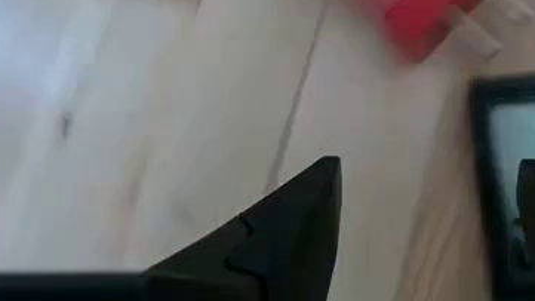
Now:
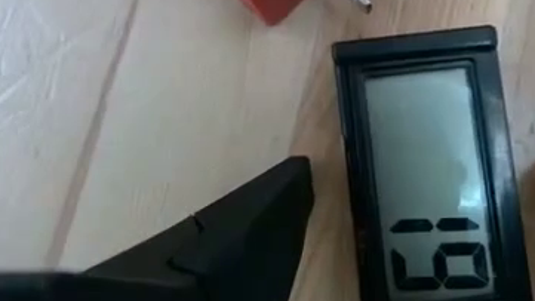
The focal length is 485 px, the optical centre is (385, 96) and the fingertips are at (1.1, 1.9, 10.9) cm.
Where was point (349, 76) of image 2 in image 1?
[480, 103]
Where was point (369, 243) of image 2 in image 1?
[496, 234]
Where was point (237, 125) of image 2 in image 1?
[388, 143]
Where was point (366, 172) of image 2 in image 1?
[494, 178]
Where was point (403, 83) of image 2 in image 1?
[522, 110]
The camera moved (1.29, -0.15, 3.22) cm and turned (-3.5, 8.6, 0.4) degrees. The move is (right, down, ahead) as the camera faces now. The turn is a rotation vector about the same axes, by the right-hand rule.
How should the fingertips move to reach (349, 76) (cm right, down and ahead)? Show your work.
In image 1: (480, 103)
Lens distortion: small
Without the rotation = (480, 103) rotated by (3.5, -8.6, -0.4) degrees = (406, 73)
Disparity in x = 406 − 349 = 57 px
Pixels from centre = 406 − 385 = 21 px
Depth = (focal length × move right − pixels from centre × move ahead) ÷ disparity = (485 × 1.29 − 21 × 3.22) ÷ 57 = (625.65 − 67.62) ÷ 57 = 558.03 ÷ 57 = 9.8 cm
Right of the camera = (x − centre x) × depth ÷ focal length = (349 − 385) × 9.8 ÷ 485 = -0.7 cm
Down from the camera = (y − centre y) × depth ÷ focal length = (76 − 96) × 9.8 ÷ 485 = -0.4 cm
Offset = (right, down, depth) − fingertips = (-0.7, -0.4, 9.8) − (1.1, 1.9, 10.9) = (-1.8, -2.3, -1.1) cm
Between the fingers? no
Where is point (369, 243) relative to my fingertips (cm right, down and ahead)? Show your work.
In image 1: (496, 234)
Lens distortion: small
Without the rotation = (496, 234) rotated by (3.5, -8.6, -0.4) degrees = (421, 199)
Disparity in x = 421 − 369 = 52 px
Pixels from centre = 421 − 385 = 36 px
Depth = (focal length × move right − pixels from centre × move ahead) ÷ disparity = (485 × 1.29 − 36 × 3.22) ÷ 52 = (625.65 − 115.92) ÷ 52 = 509.73 ÷ 52 = 9.8 cm
Right of the camera = (x − centre x) × depth ÷ focal length = (369 − 385) × 9.8 ÷ 485 = -0.3 cm
Down from the camera = (y − centre y) × depth ÷ focal length = (243 − 96) × 9.8 ÷ 485 = 3.0 cm
Offset = (right, down, depth) − fingertips = (-0.3, 3.0, 9.8) − (1.1, 1.9, 10.9) = (-1.4, 1.1, -1.1) cm
Between the fingers? yes
